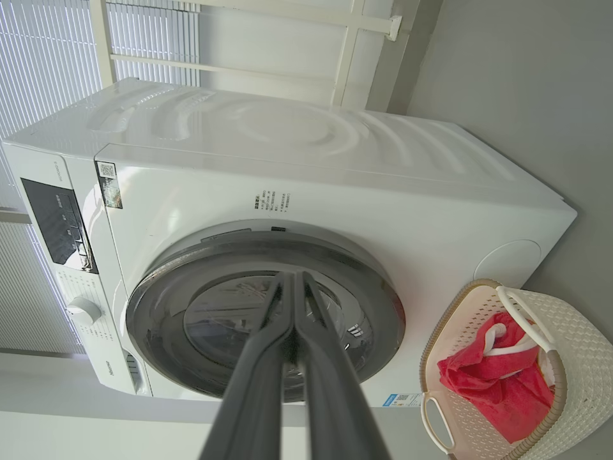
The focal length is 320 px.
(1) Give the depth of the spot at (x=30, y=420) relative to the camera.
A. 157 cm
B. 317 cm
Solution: A
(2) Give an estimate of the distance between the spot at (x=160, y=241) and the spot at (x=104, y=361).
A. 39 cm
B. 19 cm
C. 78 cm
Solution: A
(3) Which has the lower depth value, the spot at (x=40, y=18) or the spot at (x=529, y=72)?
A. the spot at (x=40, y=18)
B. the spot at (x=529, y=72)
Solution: B
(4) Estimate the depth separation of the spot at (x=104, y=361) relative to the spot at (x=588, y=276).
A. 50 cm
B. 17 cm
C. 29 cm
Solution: B
